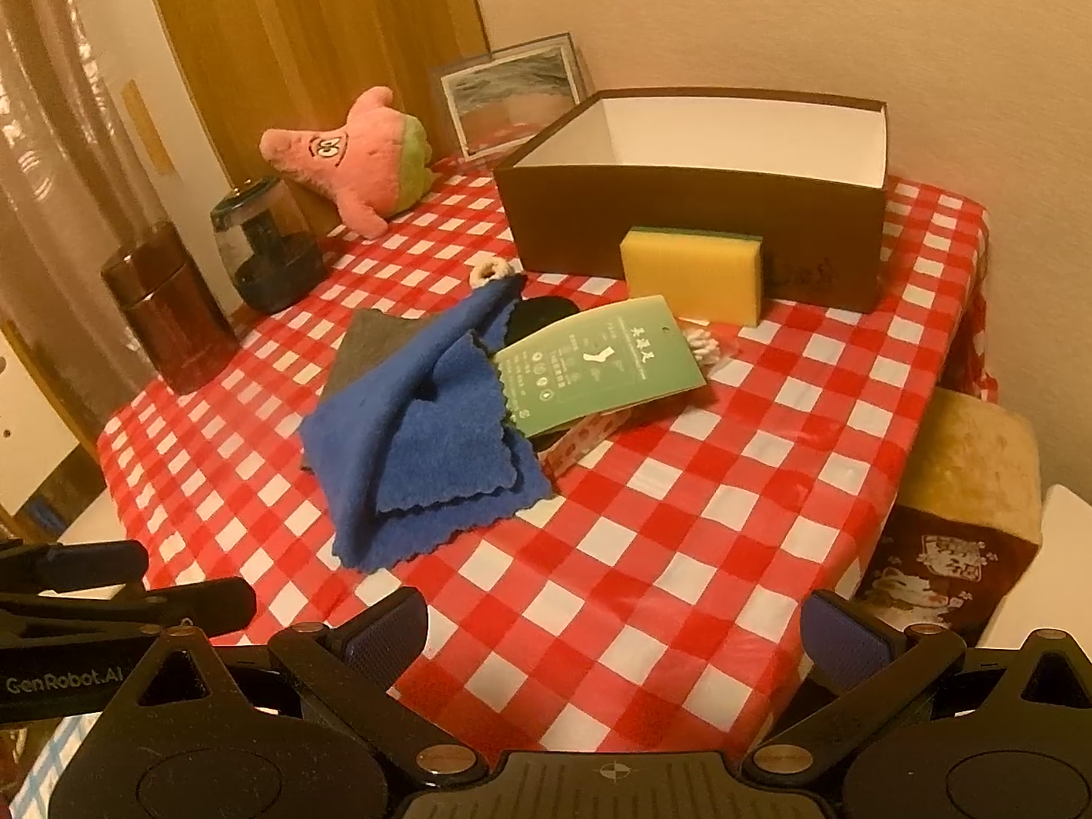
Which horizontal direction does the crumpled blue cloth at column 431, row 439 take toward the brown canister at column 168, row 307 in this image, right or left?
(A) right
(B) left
(B) left
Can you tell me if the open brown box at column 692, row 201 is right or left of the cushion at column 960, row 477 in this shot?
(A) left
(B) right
(A) left
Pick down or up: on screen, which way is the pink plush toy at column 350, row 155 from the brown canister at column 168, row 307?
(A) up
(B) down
(A) up
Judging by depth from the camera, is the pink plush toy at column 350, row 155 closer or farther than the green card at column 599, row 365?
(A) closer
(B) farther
(B) farther
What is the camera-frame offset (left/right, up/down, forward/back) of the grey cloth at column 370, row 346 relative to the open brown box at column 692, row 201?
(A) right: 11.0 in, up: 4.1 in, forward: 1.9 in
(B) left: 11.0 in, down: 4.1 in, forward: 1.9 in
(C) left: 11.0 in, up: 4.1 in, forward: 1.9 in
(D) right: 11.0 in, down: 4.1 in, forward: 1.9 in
(B) left: 11.0 in, down: 4.1 in, forward: 1.9 in
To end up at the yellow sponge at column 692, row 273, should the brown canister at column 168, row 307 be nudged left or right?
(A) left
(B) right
(B) right
